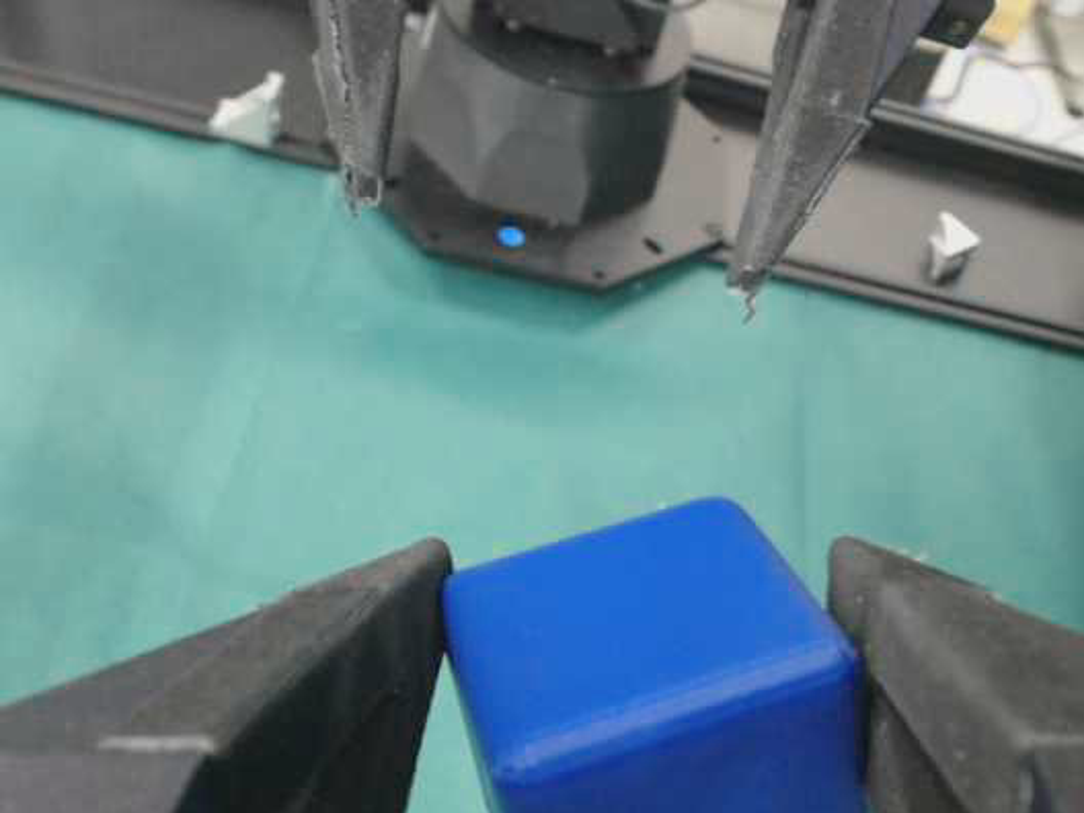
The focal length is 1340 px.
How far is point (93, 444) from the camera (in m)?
0.490
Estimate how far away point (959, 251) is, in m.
0.665
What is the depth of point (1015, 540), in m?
0.592
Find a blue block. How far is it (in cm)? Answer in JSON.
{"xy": [660, 682], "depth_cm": 11.3}
